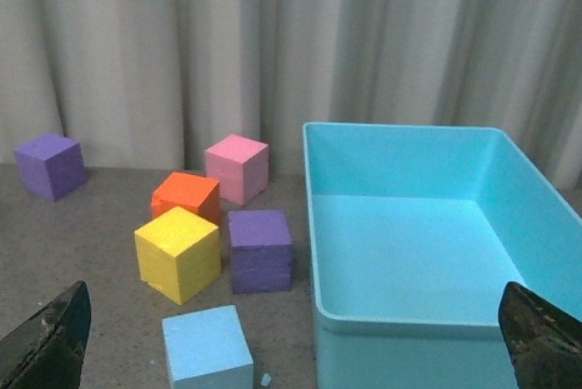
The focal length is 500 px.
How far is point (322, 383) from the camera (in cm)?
37.8
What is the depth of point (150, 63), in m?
0.638
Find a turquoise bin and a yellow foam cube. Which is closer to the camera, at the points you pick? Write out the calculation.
Turquoise bin: pixel (391, 234), depth ≈ 56.9 cm
Yellow foam cube: pixel (177, 247), depth ≈ 45.2 cm
Comparison: 45.2 < 56.9
Closer to the camera: yellow foam cube
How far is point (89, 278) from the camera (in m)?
0.488
